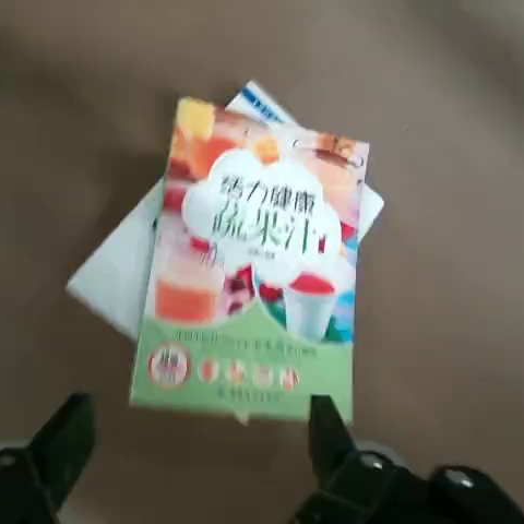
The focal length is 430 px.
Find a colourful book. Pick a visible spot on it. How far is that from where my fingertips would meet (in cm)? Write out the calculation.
Where the fingertips would meet: pixel (204, 405), depth ≈ 15.6 cm
Colourful book: pixel (248, 328), depth ≈ 33.9 cm
Forward = object depth - fingertip depth = 33.9 - 15.6 = 18.3 cm
Right of the fingertips ≈ 2.5 cm
Down from the fingertips ≈ -0.3 cm
Straight-line distance = √(forward² + right² + down²) = √(18.3² + 2.5² + (-0.3)²) = 18.5 cm
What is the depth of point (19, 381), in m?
0.329
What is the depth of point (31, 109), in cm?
36.5
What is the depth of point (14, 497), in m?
0.081
